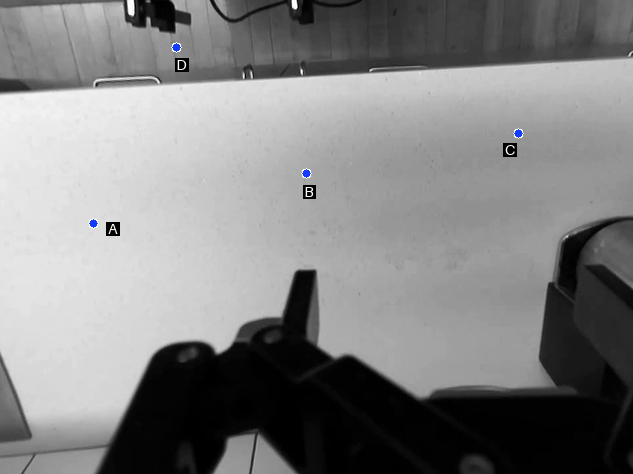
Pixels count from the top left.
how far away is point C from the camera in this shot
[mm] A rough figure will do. 677 mm
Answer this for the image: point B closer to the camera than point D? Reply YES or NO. YES
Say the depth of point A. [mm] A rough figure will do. 745 mm
